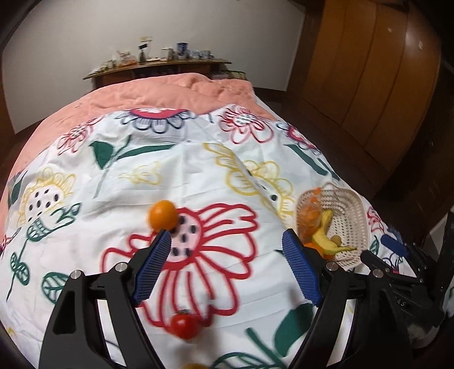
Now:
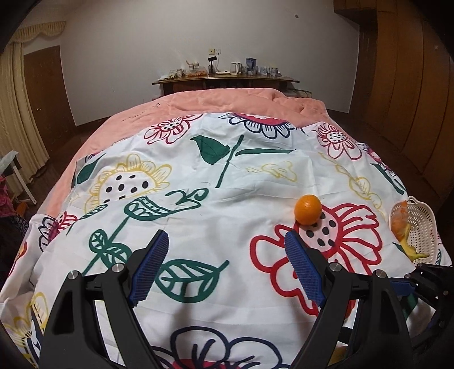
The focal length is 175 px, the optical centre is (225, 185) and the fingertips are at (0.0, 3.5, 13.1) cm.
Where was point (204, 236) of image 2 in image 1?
[68, 251]
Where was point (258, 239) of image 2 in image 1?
[107, 252]
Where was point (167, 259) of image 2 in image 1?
[45, 272]
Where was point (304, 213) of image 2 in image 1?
[157, 221]
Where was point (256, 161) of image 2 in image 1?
[131, 164]
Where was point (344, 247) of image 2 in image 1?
[202, 257]
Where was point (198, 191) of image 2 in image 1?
[74, 206]
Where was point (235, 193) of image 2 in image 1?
[98, 206]
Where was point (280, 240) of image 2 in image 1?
[131, 251]
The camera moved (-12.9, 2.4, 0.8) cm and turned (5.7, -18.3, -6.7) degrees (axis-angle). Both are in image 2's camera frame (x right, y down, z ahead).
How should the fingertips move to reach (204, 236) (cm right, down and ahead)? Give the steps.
Match in image 1: (68, 251)
Lens distortion: too large to triangulate
Estimated depth ~ 17.8 cm
Right of the camera = (x - centre x) * depth / focal length = (204 - 225) * 17.8 / 175 = -2.1 cm
Down from the camera = (y - centre y) * depth / focal length = (236 - 185) * 17.8 / 175 = 5.2 cm
Offset = (right, down, depth) - fingertips = (-2.1, 5.2, 17.8) - (0.0, 3.5, 13.1) = (-2.1, 1.7, 4.7) cm
Between the fingers? no
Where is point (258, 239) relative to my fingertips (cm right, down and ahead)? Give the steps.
Match in image 1: (107, 252)
Lens distortion: too large to triangulate
Estimated depth ~ 18.6 cm
Right of the camera ~ 3.7 cm
Down from the camera ~ 6.0 cm
Offset = (right, down, depth) - fingertips = (3.7, 6.0, 18.6) - (0.0, 3.5, 13.1) = (3.7, 2.5, 5.5) cm
Between the fingers? no
